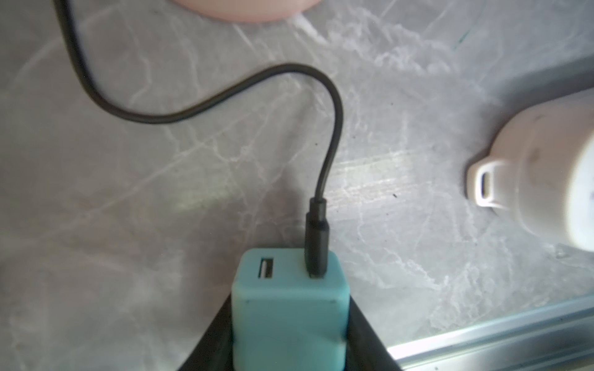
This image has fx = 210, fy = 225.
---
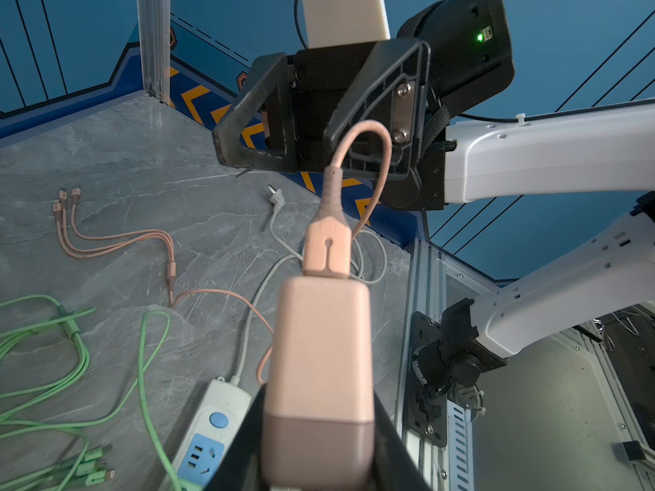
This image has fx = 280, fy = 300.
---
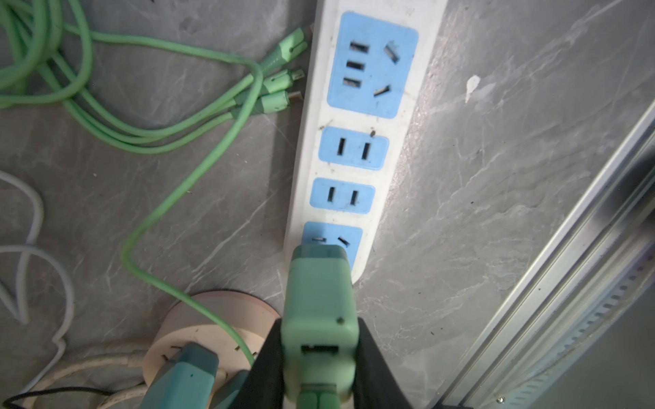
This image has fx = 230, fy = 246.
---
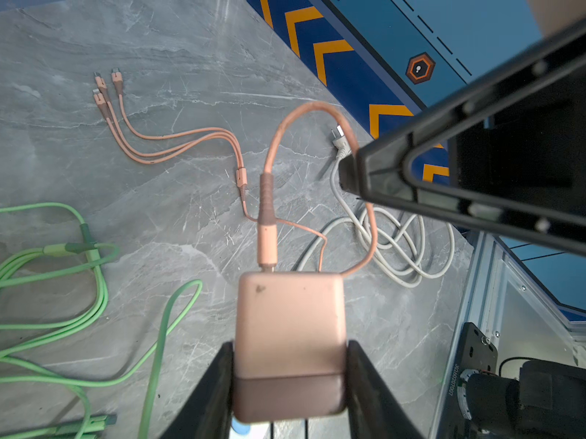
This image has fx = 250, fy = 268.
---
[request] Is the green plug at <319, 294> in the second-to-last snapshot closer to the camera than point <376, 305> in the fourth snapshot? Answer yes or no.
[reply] Yes
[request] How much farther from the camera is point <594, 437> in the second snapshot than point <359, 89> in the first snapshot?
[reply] 485 millimeters
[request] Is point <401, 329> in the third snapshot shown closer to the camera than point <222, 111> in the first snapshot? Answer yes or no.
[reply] No
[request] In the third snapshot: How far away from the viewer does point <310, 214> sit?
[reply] Approximately 125 millimeters
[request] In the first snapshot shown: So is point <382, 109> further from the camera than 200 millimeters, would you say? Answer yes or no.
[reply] No
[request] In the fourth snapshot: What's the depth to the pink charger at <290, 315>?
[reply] Approximately 88 millimeters
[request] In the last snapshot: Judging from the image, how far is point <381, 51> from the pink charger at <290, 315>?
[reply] Approximately 506 millimeters
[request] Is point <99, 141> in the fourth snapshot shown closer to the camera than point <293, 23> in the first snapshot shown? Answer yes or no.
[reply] No
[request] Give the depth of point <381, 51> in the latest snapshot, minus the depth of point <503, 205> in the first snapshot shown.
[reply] 356 millimeters
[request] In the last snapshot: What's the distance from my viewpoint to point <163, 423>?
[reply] Approximately 220 millimeters
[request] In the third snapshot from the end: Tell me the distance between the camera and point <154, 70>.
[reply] Approximately 614 millimeters
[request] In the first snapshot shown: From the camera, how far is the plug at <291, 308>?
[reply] Approximately 66 millimeters
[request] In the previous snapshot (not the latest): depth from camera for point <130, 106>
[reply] Approximately 123 millimeters
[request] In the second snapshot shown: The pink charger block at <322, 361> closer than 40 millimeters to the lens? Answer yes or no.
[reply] No
